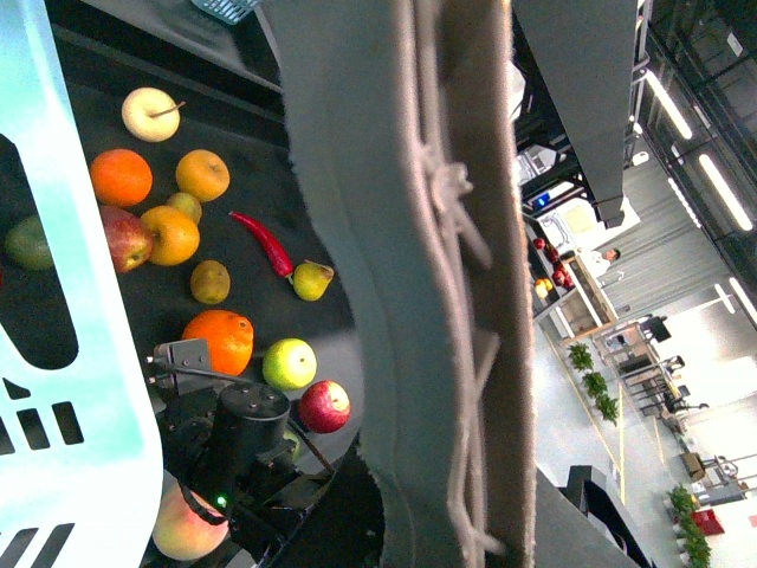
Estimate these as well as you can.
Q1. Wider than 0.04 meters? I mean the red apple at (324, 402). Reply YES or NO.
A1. YES.

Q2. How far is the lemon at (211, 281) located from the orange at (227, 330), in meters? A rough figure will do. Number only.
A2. 0.11

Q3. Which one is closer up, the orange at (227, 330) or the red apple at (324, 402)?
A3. orange

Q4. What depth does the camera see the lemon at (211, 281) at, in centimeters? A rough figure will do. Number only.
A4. 68

